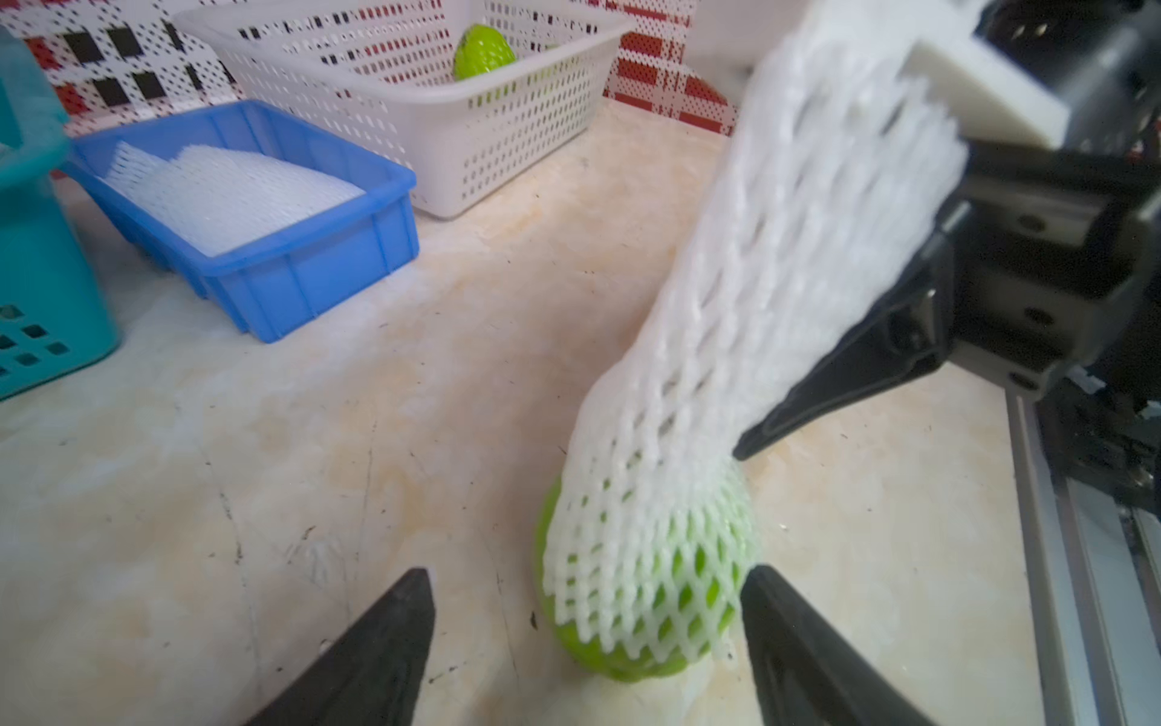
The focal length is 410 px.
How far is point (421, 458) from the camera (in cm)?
20.8
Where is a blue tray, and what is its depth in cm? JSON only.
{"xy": [288, 276], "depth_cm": 23.5}
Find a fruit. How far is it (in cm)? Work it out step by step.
Location: (481, 51)
Endpoints: (453, 58), (505, 39)
Size in the image = √((505 − 453)² + (58 − 39)²) = 55 px
Real size ≈ 6.3 cm
Distance from the camera = focal length × real size ÷ size in the image = 410 × 6.3 ÷ 55 = 47.0 cm
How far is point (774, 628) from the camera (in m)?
0.080
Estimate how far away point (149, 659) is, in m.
0.148
